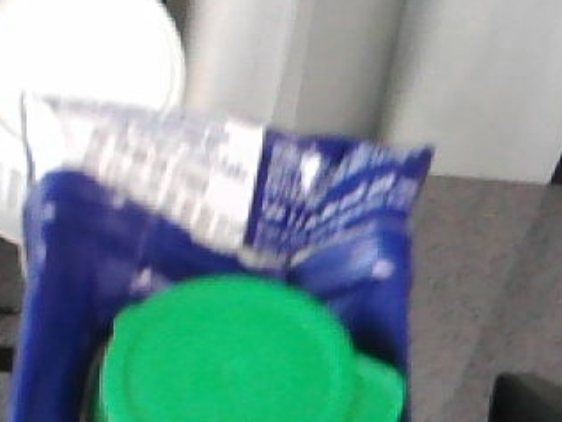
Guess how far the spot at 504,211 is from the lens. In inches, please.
22.1 in

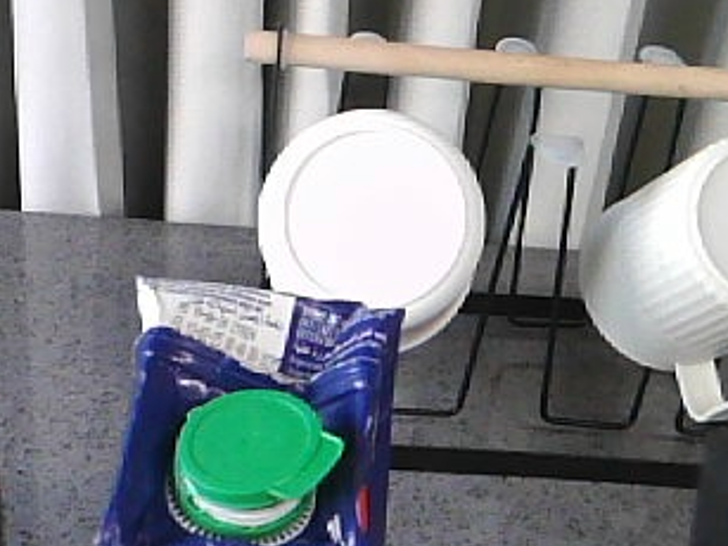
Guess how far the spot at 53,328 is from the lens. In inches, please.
23.1 in

